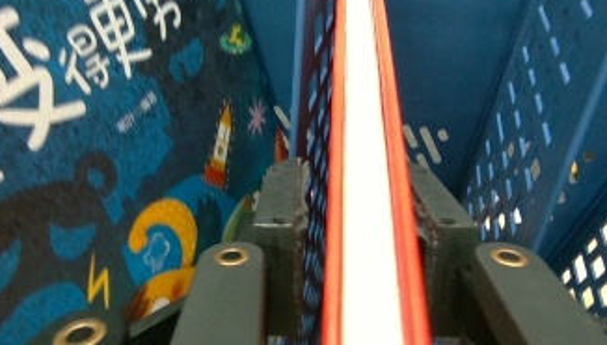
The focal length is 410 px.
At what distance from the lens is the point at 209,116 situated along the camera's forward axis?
0.629 ft

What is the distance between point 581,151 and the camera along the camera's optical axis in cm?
22.7

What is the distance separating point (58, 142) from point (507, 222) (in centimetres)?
16.2

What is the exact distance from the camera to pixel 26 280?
0.12 meters

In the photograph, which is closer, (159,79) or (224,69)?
(159,79)

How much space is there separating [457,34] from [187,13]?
0.13 meters

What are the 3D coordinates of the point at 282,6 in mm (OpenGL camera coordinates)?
(-11, 87, -210)

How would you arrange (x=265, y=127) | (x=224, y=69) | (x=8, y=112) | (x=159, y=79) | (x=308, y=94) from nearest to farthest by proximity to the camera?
(x=8, y=112), (x=308, y=94), (x=159, y=79), (x=224, y=69), (x=265, y=127)

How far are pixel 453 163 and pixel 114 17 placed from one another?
20.3cm

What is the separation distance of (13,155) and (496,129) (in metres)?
0.20

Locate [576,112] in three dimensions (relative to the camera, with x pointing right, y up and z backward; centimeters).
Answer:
(7.8, 1.7, -11.4)

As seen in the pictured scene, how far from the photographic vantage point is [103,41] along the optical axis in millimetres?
134

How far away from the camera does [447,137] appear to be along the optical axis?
0.789ft

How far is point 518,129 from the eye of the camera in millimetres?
164

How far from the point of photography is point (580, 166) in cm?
23.4

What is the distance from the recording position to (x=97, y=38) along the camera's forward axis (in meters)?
0.13

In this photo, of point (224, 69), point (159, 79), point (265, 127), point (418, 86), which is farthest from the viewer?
point (265, 127)

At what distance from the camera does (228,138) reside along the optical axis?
20.8 cm

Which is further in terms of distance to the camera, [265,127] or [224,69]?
[265,127]

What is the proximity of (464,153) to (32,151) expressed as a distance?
0.719ft

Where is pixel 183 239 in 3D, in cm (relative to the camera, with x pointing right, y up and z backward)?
(-5.3, -3.0, -18.1)

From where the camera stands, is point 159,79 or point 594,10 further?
point 159,79
